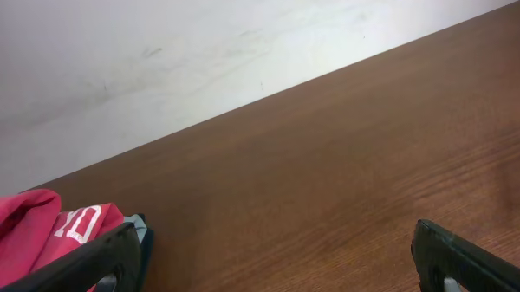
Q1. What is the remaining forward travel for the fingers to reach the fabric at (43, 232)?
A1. About 9.8 centimetres.

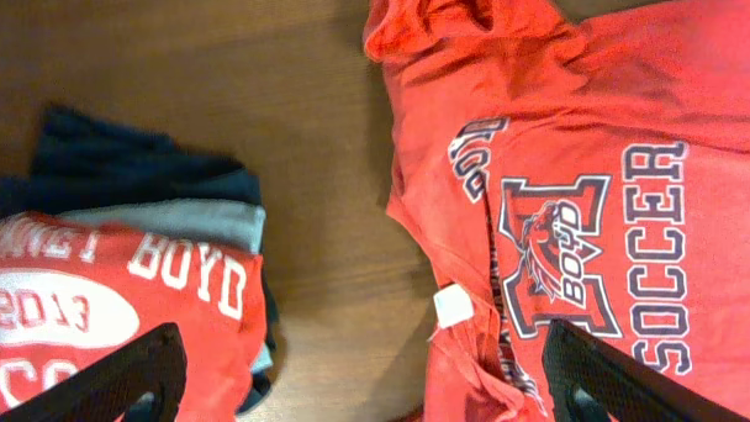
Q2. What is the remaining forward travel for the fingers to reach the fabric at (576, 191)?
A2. About 26.2 centimetres.

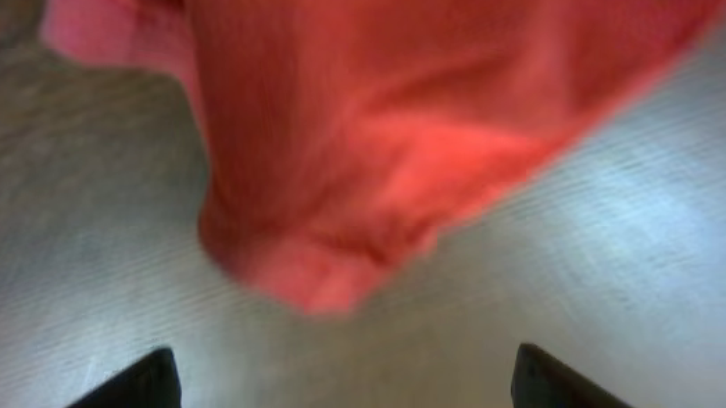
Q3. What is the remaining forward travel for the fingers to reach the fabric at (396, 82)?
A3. About 2.7 centimetres.

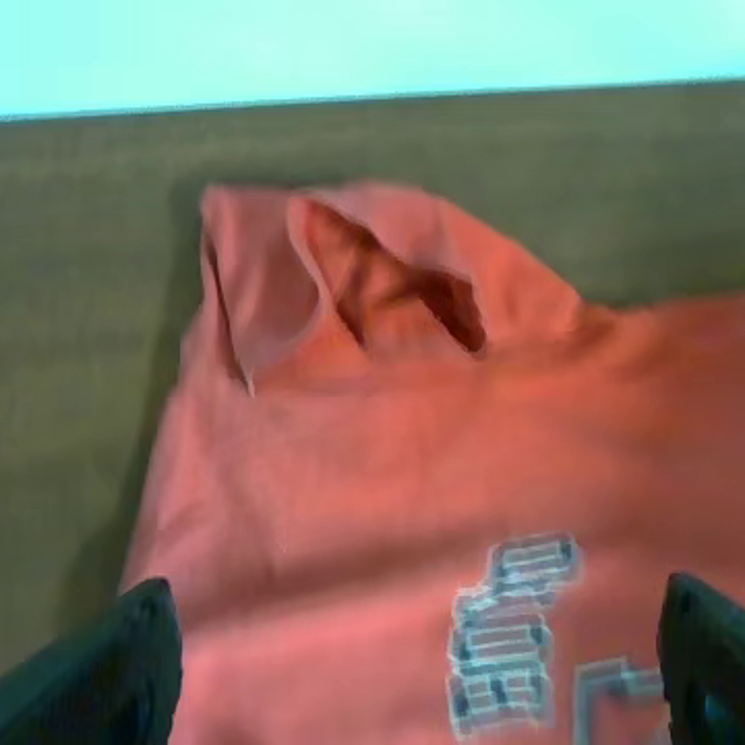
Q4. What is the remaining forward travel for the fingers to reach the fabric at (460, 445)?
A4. About 20.0 centimetres.

